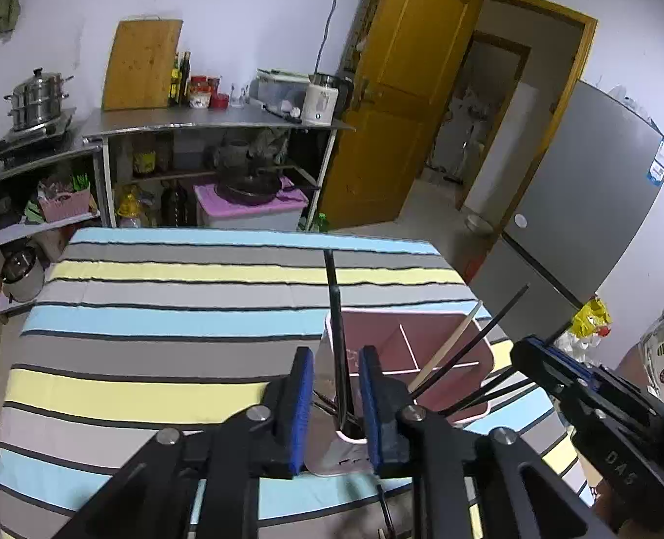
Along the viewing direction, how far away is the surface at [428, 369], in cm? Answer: approx. 21.8 centimetres
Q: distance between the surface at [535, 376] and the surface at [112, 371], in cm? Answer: approx. 37.2 centimetres
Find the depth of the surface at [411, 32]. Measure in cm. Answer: approx. 120.7 centimetres
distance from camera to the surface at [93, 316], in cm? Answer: approx. 28.4 centimetres
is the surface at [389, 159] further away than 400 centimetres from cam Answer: no
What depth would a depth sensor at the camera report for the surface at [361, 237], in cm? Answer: approx. 61.4 centimetres
